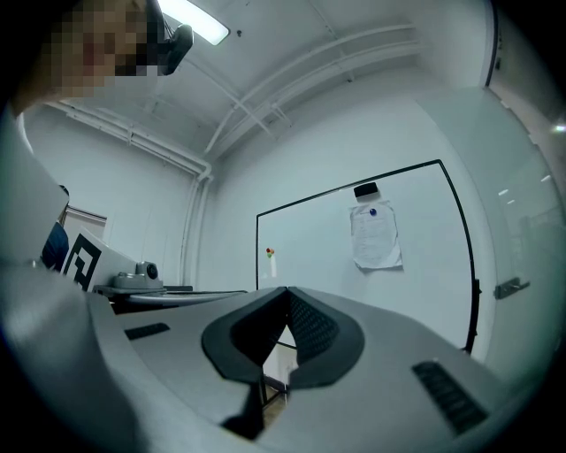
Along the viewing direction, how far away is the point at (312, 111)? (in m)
Around 1.41 meters
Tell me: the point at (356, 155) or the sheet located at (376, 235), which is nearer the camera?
The sheet located at (376, 235)
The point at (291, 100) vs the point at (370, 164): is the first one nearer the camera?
Nope
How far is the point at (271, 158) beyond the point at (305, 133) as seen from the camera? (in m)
Around 0.22 meters
